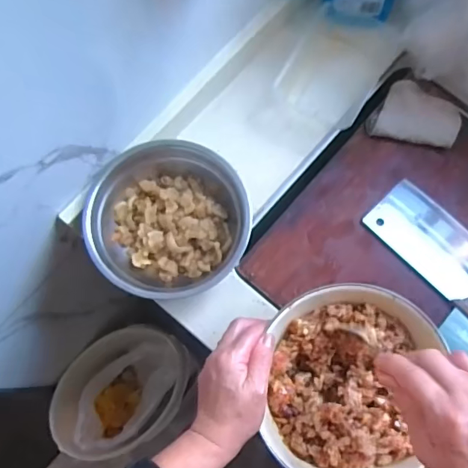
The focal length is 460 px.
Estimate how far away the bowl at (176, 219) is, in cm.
54.4
